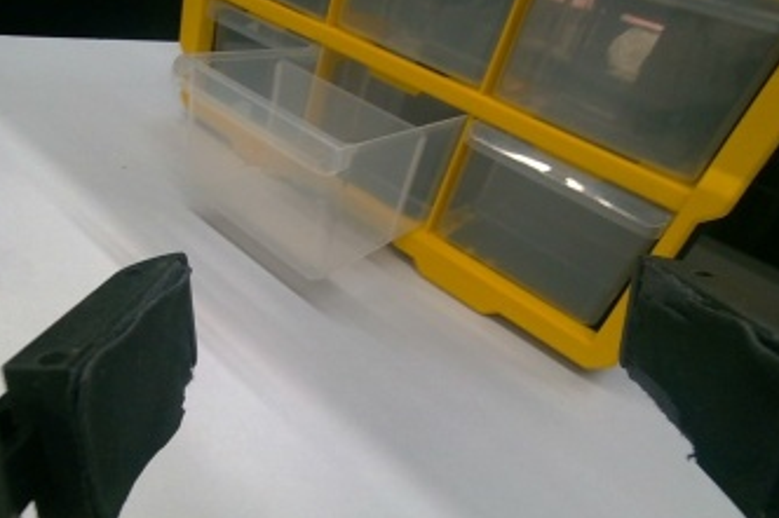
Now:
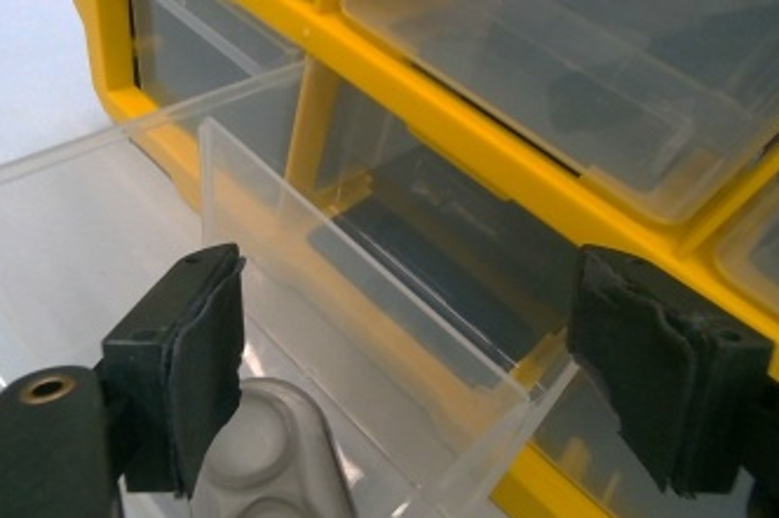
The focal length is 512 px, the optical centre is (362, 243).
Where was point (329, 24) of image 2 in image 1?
[333, 30]
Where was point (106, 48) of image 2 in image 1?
hidden
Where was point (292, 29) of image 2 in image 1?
[315, 34]
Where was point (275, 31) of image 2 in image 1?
[306, 38]
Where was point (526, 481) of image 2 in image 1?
[441, 252]
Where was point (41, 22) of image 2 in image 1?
[134, 73]
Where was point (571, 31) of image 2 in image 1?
[432, 14]
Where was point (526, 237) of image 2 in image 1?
[427, 112]
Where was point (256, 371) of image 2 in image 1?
[291, 211]
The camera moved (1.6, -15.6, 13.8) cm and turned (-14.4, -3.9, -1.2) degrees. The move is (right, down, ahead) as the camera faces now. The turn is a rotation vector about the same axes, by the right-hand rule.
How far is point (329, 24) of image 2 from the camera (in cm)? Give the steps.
Same point in image 1: (333, 30)
Lens distortion: small
With the camera's turn undone = (333, 30) rotated by (14.4, 3.9, 1.2) degrees = (373, -143)
Shift in y = -143 - 24 = -167 px
Pixels from centre = -143 - 243 = -386 px
Depth = (focal length * move down - pixels from centre * move ahead) / shift = (512 * (-15.6) - (-386) * 13.8) / (-167) = (-7987.2 - (-5326.8)) / (-167) = -2660.4 / (-167) = 15.9 cm
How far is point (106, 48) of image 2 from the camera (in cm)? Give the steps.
Same point in image 1: hidden, so can't triangulate
Depth by eye ~ 24.4 cm
